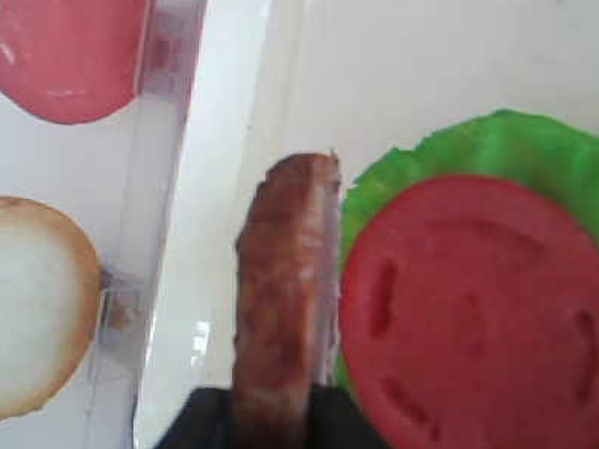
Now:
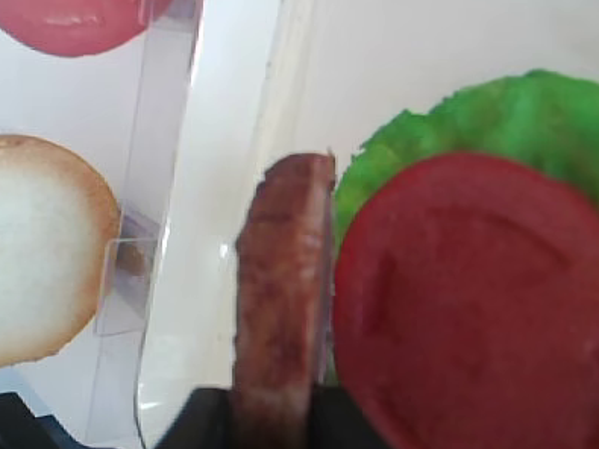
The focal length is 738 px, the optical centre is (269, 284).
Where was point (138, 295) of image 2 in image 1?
[119, 346]
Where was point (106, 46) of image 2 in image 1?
[98, 115]
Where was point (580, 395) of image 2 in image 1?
[565, 354]
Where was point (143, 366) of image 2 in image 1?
[137, 406]
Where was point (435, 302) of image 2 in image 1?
[435, 299]
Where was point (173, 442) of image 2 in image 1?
on the gripper
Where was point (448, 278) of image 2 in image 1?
[445, 277]
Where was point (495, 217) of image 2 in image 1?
[482, 223]
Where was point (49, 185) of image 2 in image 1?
[40, 243]
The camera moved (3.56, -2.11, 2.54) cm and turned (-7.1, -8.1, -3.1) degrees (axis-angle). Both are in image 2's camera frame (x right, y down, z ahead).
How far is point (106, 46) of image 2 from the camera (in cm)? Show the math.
Same point in image 1: (98, 115)
Lens distortion: small
Corrected for the turn = (98, 115) rotated by (7.1, 8.1, 3.1) degrees = (213, 14)
Disparity in x = 213 - 106 = 107 px
Pixels from centre = 213 - 269 = -56 px
Depth = (focal length * move right - pixels from centre * move ahead) / disparity = (738 * 3.56 - (-56) * 2.54) / 107 = (2627.28 - (-142.24)) / 107 = 2769.52 / 107 = 25.9 cm
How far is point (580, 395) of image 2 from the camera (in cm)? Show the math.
Same point in image 1: (565, 354)
Lens distortion: small
Corrected for the turn = (565, 354) rotated by (7.1, 8.1, 3.1) degrees = (690, 284)
Disparity in y = 284 - 395 = -111 px
Pixels from centre = 284 - 284 = 0 px
Depth = (focal length * move down - pixels from centre * move ahead) / disparity = (738 * (-2.11) - 0 * 2.54) / (-111) = (-1557.18 - 0) / (-111) = -1557.18 / (-111) = 14.0 cm
